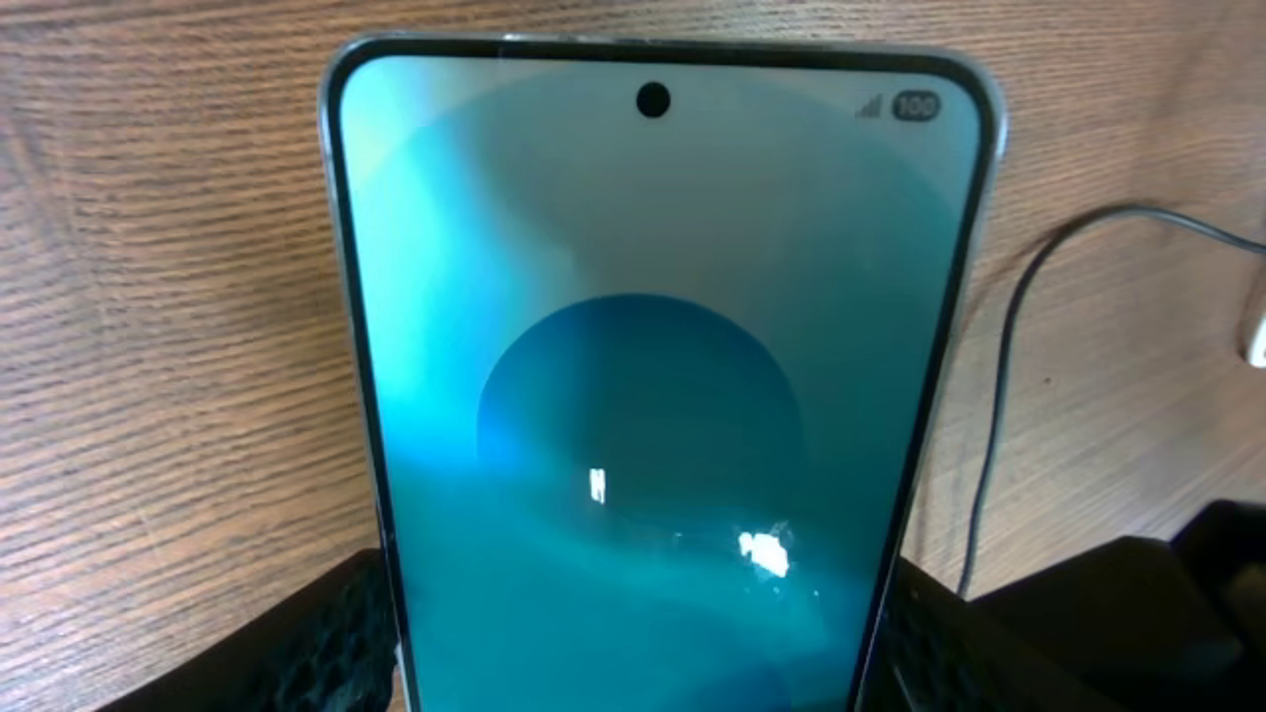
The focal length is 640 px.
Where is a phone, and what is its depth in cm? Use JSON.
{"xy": [657, 220], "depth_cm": 7.0}
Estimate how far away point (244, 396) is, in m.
0.12
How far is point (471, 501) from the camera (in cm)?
8.5
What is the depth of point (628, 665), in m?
0.09
